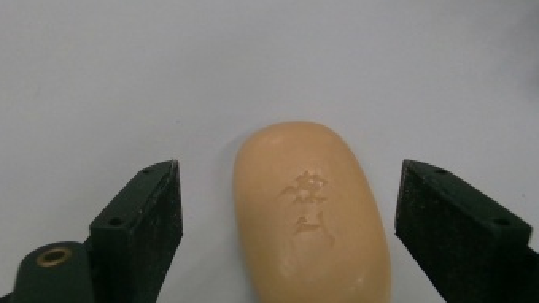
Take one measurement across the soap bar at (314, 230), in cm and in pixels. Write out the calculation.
Actual span ≈ 5.6 cm
Edges: (242, 251), (376, 213)
Span in the image = sqrt((376 - 242)^2 + (251 - 213)^2) = 139 px
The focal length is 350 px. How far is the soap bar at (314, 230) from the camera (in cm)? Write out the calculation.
Distance = focal length * actual span / span in the image = 350 * 5.6 / 139 = 14.1 cm
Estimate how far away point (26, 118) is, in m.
0.180
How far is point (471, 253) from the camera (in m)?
0.072
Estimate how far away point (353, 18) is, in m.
0.212
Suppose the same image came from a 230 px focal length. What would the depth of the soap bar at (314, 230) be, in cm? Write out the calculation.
Distance = focal length * actual span / span in the image = 230 * 5.6 / 139 = 9.3 cm
